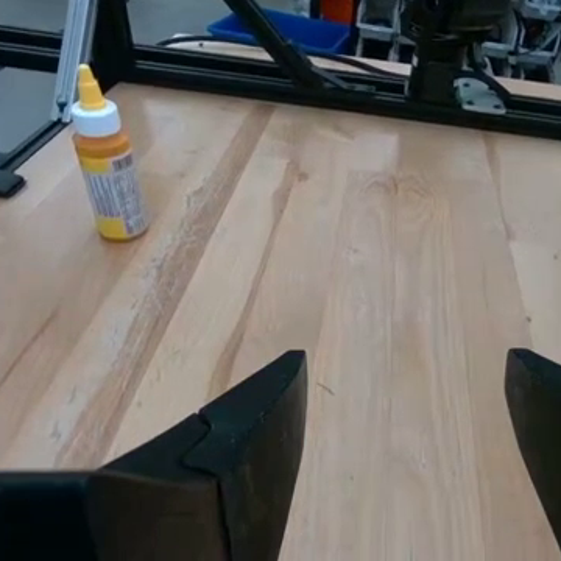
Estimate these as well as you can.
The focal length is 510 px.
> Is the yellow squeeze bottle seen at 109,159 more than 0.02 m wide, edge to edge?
yes
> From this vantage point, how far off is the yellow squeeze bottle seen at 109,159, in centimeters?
32.5 cm
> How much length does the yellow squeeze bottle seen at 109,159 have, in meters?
0.117 m
